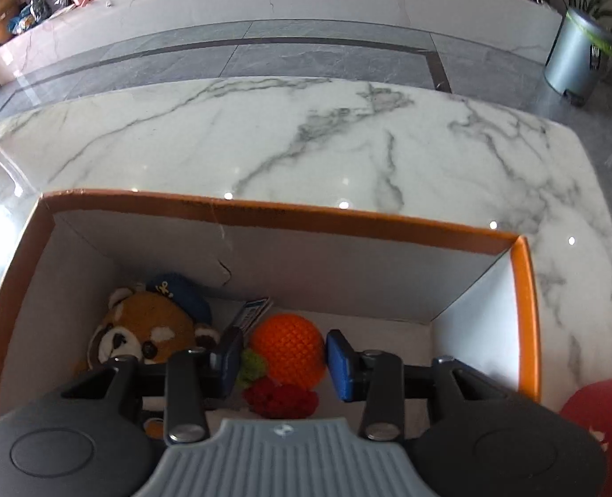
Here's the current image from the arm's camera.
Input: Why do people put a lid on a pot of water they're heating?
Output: A lid traps heat and steam, so the water boils sooner.
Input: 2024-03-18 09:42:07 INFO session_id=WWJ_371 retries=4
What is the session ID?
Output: The session ID is WWJ_371.
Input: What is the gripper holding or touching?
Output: It has a round, orange, textured knitted-looking item between its fingertips.
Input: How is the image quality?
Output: Fairly clear, indoor light, slightly soft.
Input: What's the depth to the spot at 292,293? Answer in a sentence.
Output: Looking through the camera, the spot at 292,293 is about 18.5 cm away.
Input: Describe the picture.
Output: A black and grey gripper reaches into an orange-rimmed white box on a marble-patterned table, where a plush animal in a blue hat sits beside a round orange knitted-looking item.
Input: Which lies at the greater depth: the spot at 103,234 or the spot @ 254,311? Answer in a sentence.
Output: Between the spot @ 254,311 and the spot at 103,234, the one that lies farther from the camera is the spot @ 254,311.
